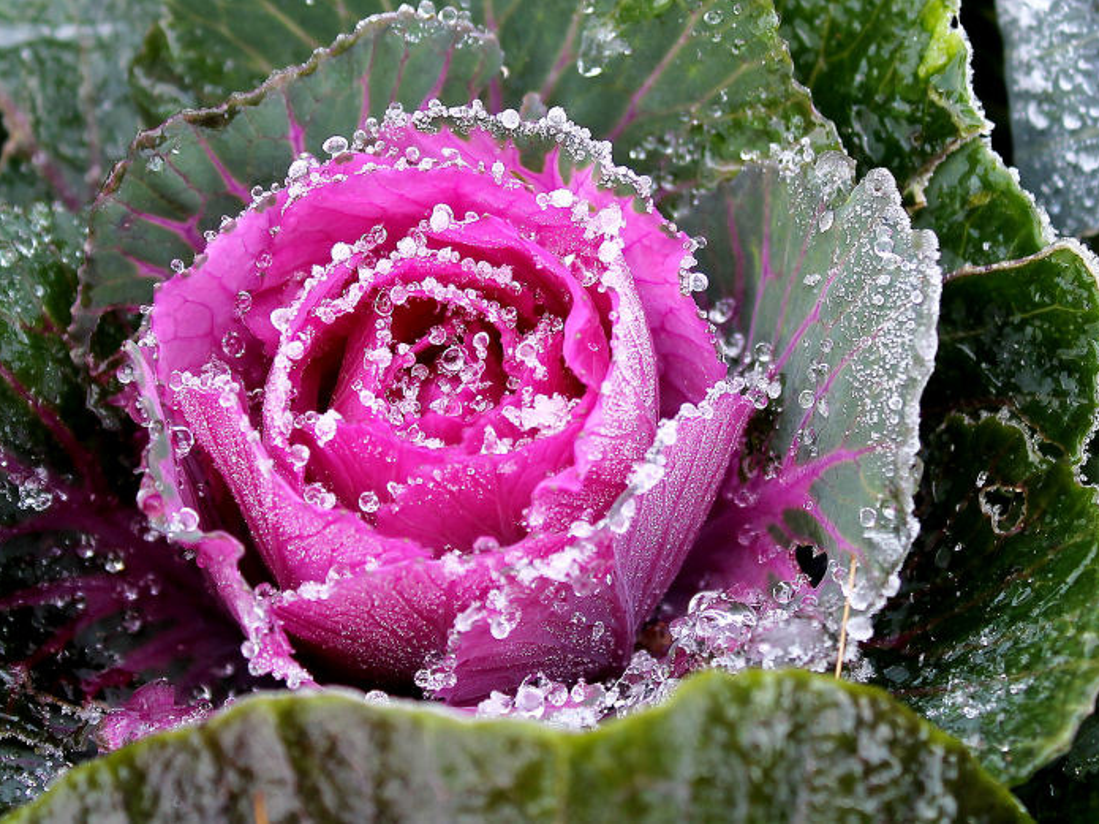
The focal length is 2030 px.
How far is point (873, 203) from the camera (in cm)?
31.4
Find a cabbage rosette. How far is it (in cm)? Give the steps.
Pixel: (441, 407)
Opposite edges: (233, 611), (650, 207)
Span in pixels = √((650 − 233)² + (611 − 207)²) = 581 px
Actual span ≈ 8.9 cm
Depth = focal length × actual span ÷ span in pixels = 2030 × 8.9 ÷ 581 = 31.1 cm
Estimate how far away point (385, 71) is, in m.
0.336
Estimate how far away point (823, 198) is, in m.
0.326
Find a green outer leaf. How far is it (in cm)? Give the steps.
Pixel: (546, 766)
Opposite edges: (8, 821), (965, 758)
Span in pixels = √((965 − 8)² + (821 − 758)²) = 959 px
Actual span ≈ 12.8 cm
Depth = focal length × actual span ÷ span in pixels = 2030 × 12.8 ÷ 959 = 27.1 cm
